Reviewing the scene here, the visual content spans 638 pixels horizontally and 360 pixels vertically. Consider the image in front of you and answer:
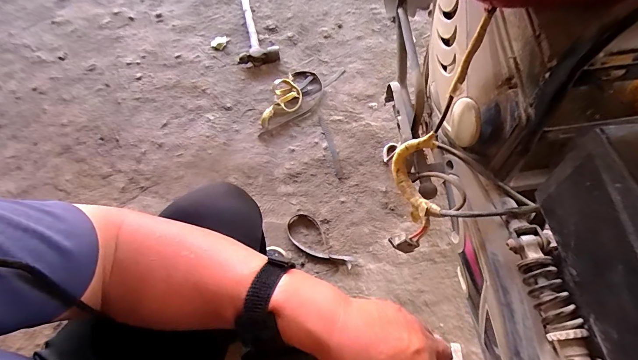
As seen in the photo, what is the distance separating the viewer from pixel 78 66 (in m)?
1.003

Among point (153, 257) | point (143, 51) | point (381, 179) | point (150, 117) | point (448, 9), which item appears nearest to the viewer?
point (153, 257)

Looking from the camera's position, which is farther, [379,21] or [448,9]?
[379,21]

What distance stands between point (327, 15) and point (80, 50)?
0.833m

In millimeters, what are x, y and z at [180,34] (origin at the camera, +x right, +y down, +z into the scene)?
(-471, -493, 1060)

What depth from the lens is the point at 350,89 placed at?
36.70 inches

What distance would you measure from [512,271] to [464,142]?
172mm

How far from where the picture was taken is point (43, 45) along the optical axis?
1032 millimetres

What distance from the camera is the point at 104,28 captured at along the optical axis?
1060 mm

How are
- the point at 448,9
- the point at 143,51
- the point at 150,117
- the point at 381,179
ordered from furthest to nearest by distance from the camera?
the point at 143,51, the point at 150,117, the point at 381,179, the point at 448,9

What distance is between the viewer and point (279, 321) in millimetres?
255

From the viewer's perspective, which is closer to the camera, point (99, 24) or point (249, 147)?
point (249, 147)

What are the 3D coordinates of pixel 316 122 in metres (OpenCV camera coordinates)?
(-0.007, -0.164, 0.896)

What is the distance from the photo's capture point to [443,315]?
2.405 feet

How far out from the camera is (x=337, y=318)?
10.51 inches

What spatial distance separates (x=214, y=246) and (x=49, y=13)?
1323 millimetres

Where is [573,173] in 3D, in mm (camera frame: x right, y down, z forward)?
(236, -6, 289)

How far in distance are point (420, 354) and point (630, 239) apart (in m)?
0.182

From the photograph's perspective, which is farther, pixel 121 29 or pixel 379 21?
pixel 121 29

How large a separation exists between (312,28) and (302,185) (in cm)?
52.6

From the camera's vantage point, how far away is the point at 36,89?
0.972 metres

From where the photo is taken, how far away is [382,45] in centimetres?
95.7

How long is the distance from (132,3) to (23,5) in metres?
0.354
